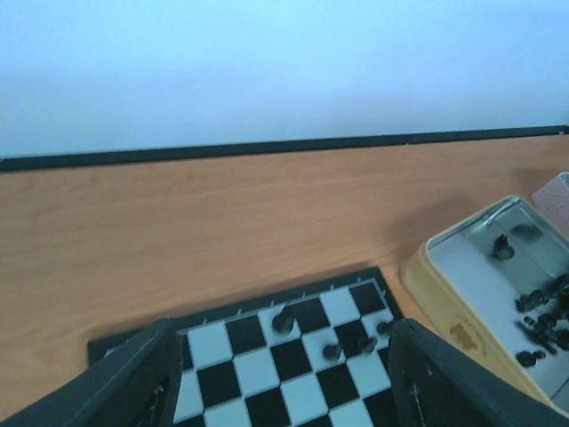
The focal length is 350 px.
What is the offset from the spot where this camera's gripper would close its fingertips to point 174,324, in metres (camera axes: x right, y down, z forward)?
(-0.093, 0.059, 0.202)

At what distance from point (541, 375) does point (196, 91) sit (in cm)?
47.6

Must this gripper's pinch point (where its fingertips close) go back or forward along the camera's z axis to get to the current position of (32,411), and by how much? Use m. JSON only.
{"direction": "back", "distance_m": 0.041}

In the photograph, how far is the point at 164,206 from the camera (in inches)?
15.01

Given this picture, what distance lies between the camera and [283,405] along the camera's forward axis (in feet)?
0.908

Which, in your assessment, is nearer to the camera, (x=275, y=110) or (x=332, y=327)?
(x=332, y=327)

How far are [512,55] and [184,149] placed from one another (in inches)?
18.82

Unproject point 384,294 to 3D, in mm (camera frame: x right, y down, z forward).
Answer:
(105, 82, 353)

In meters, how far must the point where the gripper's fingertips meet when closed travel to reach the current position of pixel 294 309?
0.236

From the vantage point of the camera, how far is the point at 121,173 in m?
0.396

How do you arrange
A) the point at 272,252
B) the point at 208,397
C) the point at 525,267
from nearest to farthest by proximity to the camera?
the point at 208,397 < the point at 272,252 < the point at 525,267

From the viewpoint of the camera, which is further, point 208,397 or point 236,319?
point 236,319

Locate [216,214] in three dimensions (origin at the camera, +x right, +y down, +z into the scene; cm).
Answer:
(-7.3, 0.0, 38.8)

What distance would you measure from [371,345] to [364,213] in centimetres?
17.2

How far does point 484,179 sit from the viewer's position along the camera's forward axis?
1.686 ft

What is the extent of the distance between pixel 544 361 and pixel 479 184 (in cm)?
24.5

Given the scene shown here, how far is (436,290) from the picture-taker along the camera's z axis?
343mm

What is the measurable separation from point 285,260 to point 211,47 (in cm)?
23.6

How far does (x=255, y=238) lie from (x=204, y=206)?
69 millimetres

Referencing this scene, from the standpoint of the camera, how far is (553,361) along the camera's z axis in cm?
36.2

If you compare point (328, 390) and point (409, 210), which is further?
point (409, 210)

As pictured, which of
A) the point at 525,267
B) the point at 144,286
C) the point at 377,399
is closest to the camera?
the point at 377,399

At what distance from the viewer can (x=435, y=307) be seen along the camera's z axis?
353 mm

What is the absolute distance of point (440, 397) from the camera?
0.069m

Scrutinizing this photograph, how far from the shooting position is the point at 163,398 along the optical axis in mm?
87

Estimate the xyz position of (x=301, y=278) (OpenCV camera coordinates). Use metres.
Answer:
(0.021, 0.067, 0.364)

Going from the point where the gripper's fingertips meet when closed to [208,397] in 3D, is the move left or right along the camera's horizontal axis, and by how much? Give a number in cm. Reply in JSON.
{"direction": "left", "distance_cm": 5.9}
